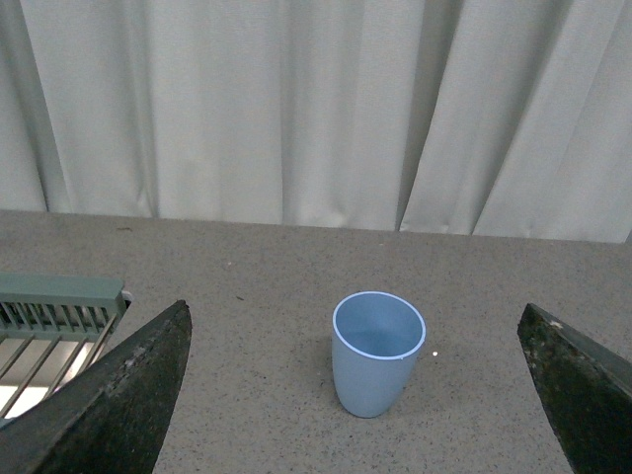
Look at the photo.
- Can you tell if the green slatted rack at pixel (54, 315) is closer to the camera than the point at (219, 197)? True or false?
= True.
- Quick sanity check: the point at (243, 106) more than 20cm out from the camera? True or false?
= True.
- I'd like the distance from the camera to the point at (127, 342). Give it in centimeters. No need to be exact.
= 8
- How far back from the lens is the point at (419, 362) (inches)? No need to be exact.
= 17
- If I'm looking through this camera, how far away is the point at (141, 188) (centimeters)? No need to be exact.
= 67
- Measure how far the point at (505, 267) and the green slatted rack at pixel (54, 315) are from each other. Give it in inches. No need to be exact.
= 25
